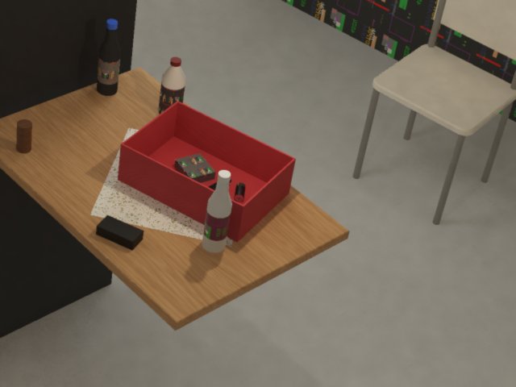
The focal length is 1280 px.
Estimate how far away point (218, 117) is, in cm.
528.5
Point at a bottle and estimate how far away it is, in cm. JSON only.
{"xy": [172, 85], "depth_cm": 353.9}
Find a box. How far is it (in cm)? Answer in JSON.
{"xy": [119, 232], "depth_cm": 318.5}
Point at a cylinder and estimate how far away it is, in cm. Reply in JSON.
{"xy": [23, 136], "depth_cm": 338.6}
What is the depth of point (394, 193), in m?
5.05
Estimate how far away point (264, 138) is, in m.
5.21
